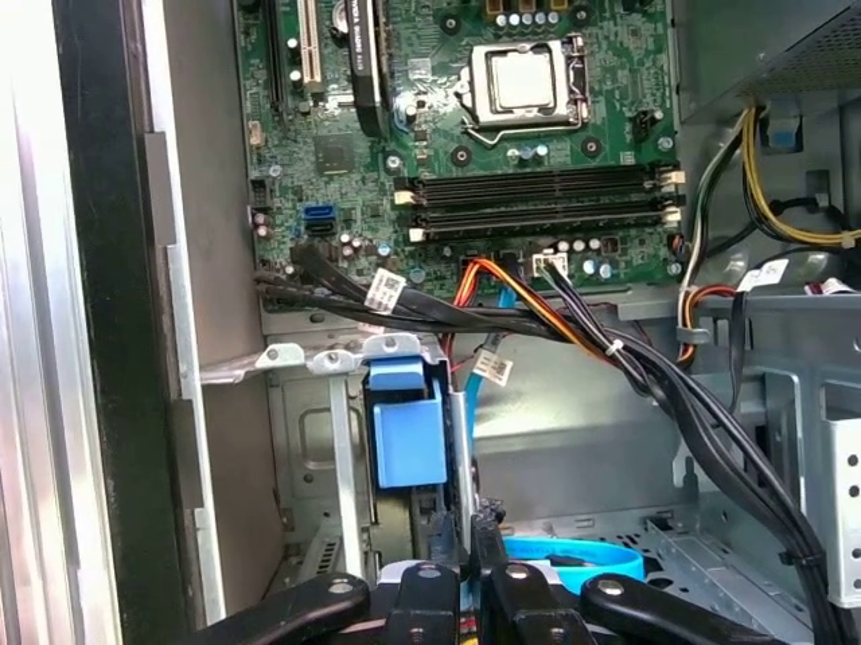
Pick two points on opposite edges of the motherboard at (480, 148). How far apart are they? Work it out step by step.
Physical size ≈ 24.5 cm
Endpoints: (248, 148), (674, 148)
Size in pixels = 674 - 248 = 426 px
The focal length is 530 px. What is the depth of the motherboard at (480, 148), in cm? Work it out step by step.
Distance from the camera = focal length · physical size / size in pixels = 530 · 24.5 / 426 = 30.5 cm
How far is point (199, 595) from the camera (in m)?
0.154
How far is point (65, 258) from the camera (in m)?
0.314
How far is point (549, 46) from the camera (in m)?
0.300
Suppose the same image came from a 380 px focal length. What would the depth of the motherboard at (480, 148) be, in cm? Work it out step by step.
Distance from the camera = focal length · physical size / size in pixels = 380 · 24.5 / 426 = 21.9 cm
